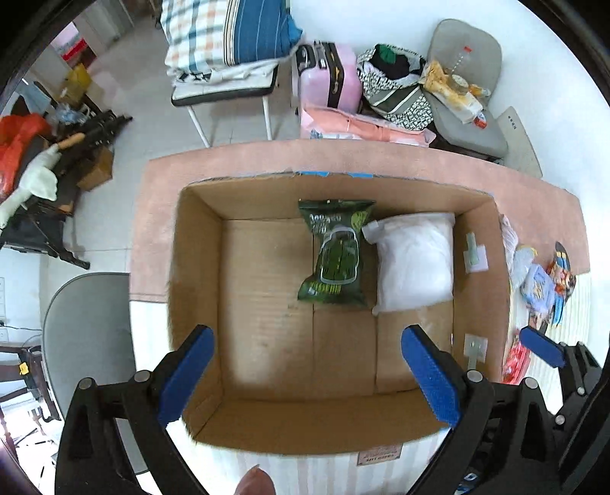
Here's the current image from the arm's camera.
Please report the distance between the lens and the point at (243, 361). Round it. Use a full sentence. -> The camera is separated from the point at (243, 361) by 0.26 m.
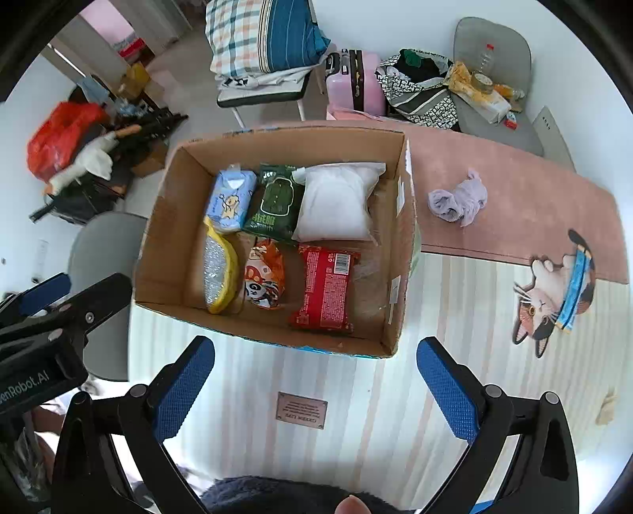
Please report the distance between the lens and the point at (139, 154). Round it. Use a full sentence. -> The camera is separated from the point at (139, 154) by 1.31 m.
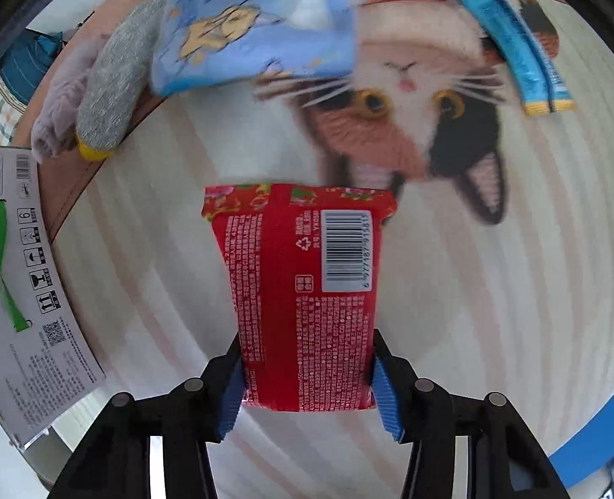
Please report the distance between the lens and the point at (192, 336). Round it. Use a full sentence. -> The camera is separated from the point at (192, 336) by 0.14 m.
